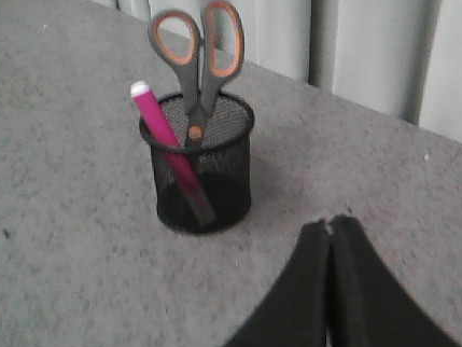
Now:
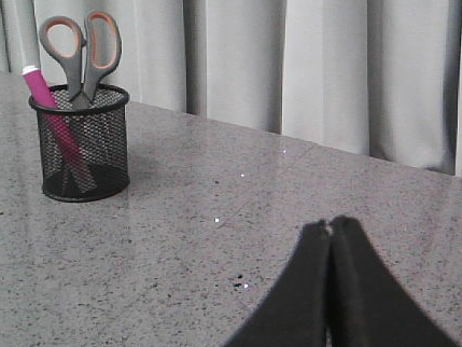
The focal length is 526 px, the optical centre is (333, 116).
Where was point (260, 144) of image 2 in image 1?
[396, 144]
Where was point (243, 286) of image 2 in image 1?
out of view
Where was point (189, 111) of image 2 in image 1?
[311, 80]
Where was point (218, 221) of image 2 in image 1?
hidden
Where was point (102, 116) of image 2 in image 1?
[224, 146]
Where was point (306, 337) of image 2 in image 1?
on the gripper
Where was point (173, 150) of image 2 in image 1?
[297, 149]
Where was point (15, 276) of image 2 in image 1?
out of view
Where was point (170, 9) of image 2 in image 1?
out of view
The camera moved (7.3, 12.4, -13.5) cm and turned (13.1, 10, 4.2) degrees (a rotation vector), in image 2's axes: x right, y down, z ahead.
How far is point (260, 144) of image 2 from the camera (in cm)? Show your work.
Match in image 1: (396, 144)
Lens distortion: small
Without the rotation = (396, 144) rotated by (-13.1, -10, -4.2) degrees = (311, 266)
Disparity in y = 266 − 144 = 122 px
Pixels from centre = 266 − 116 = 150 px
Depth = (focal length × move down − pixels from centre × move ahead) / disparity = (526 × 12.4 − 150 × (-13.5)) / 122 = (6522.4 − (-2025)) / 122 = 8547.4 / 122 = 70.1 cm
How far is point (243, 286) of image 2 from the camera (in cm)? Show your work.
Match in image 1: out of view, so can't triangulate
Estimated depth ≈ 42.7 cm
